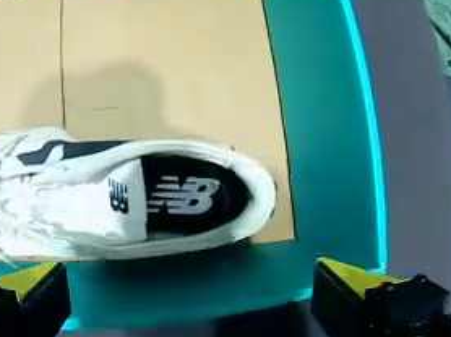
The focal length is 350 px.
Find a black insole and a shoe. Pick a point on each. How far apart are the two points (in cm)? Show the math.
Black insole: pixel (195, 195), depth ~ 26.5 cm
Shoe: pixel (30, 195), depth ~ 21.0 cm
Offset in the image plane ~ 11.1 cm
Depth offset = 26.5 - 21.0 = 5.5 cm
Straight-line distance = sqrt(offset in the image plane**2 + depth offset**2) = sqrt(11.1**2 + 5.5**2) = 12.4 cm
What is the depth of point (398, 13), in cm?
38.3
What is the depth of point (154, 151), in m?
0.221
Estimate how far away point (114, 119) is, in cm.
31.0
